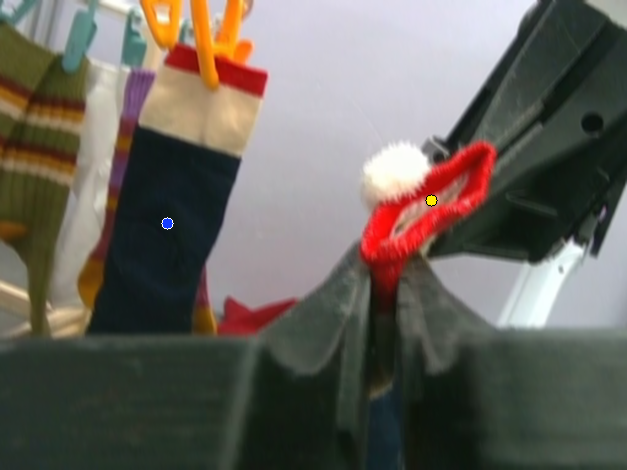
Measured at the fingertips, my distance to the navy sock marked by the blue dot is 235 millimeters.
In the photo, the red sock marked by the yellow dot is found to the right of the gripper.
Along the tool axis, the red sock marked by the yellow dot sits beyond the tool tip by 8 millimeters.
